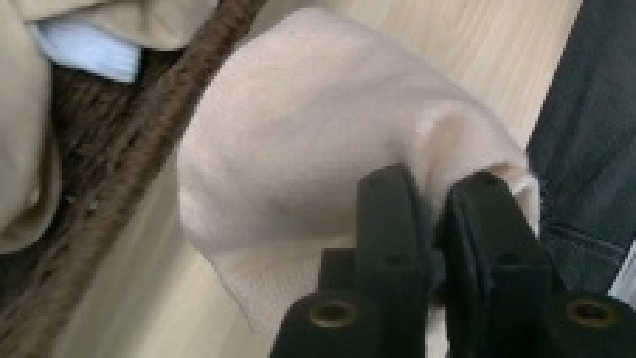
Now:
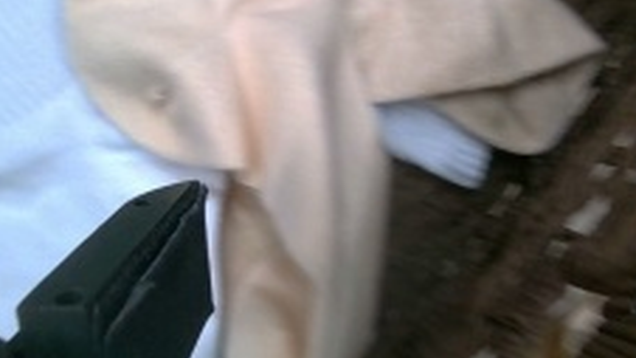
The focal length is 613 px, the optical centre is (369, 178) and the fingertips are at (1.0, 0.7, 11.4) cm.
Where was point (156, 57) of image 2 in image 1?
out of view
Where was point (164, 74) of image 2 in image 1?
out of view
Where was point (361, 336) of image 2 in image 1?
[19, 195]
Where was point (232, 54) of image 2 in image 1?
out of view
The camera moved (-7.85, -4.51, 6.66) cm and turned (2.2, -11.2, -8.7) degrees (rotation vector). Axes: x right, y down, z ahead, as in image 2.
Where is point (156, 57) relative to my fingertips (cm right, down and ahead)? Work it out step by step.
In image 1: out of view, so can't triangulate
Depth ≈ 16.8 cm
Right of the camera = (x - centre x) · depth / focal length = (156 - 369) · 16.8 / 613 = -5.8 cm
Down from the camera = (y - centre y) · depth / focal length = (57 - 178) · 16.8 / 613 = -3.3 cm
Offset = (right, down, depth) - fingertips = (-5.8, -3.3, 16.8) - (1.0, 0.7, 11.4) = (-6.8, -4.0, 5.4) cm
Is that point where the fingertips would close? no
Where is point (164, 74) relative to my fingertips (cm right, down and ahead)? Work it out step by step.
In image 1: out of view, so can't triangulate
Depth ≈ 16.8 cm
Right of the camera = (x - centre x) · depth / focal length = (164 - 369) · 16.8 / 613 = -5.6 cm
Down from the camera = (y - centre y) · depth / focal length = (74 - 178) · 16.8 / 613 = -2.9 cm
Offset = (right, down, depth) - fingertips = (-5.6, -2.9, 16.8) - (1.0, 0.7, 11.4) = (-6.6, -3.6, 5.4) cm
Is that point where the fingertips would close? no
